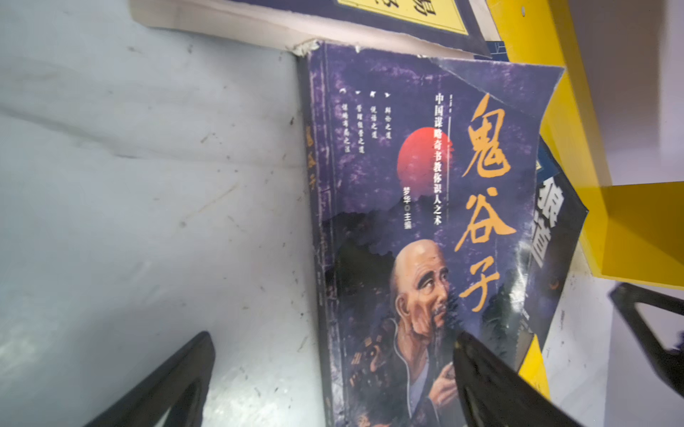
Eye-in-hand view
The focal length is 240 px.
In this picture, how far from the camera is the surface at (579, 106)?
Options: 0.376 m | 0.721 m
0.376 m
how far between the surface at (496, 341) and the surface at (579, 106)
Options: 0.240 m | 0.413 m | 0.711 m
0.413 m
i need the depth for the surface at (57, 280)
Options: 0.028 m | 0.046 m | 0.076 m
0.076 m
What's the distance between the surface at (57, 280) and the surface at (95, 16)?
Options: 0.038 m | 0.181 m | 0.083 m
0.083 m
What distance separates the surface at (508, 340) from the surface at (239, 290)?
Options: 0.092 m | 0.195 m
0.195 m
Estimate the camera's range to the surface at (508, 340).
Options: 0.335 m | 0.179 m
0.179 m
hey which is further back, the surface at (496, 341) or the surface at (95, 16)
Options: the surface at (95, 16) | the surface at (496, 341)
the surface at (496, 341)
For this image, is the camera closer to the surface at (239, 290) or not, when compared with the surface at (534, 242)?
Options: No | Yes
Yes
